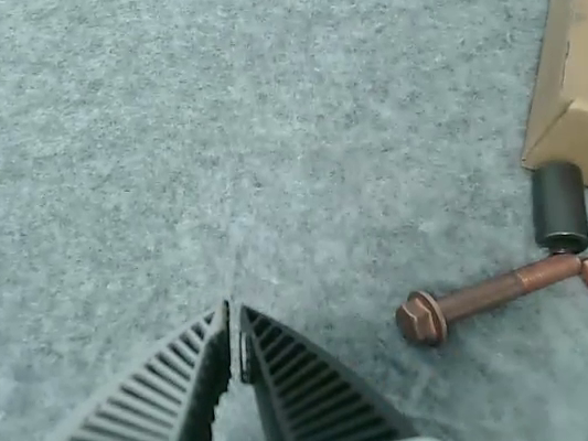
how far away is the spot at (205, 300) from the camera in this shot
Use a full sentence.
The spot at (205, 300) lies at roughly 17.6 cm from the camera.
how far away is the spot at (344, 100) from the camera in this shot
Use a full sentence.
The spot at (344, 100) lies at roughly 22.1 cm from the camera.
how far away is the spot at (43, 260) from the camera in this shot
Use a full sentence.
The spot at (43, 260) lies at roughly 18.4 cm from the camera.
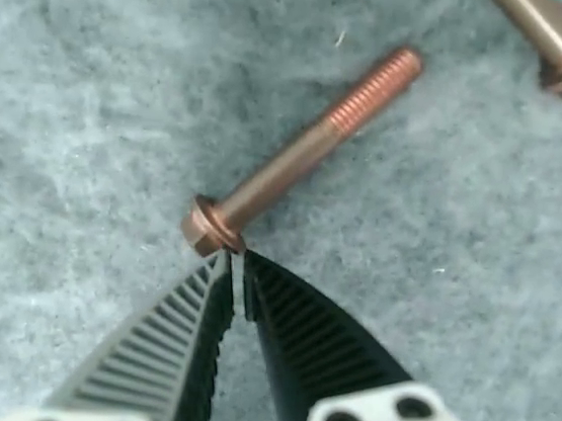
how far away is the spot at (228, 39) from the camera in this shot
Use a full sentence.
The spot at (228, 39) lies at roughly 11.3 cm from the camera.
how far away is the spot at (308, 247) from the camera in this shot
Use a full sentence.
The spot at (308, 247) lies at roughly 13.2 cm from the camera.
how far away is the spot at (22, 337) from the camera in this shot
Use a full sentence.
The spot at (22, 337) lies at roughly 14.2 cm from the camera.
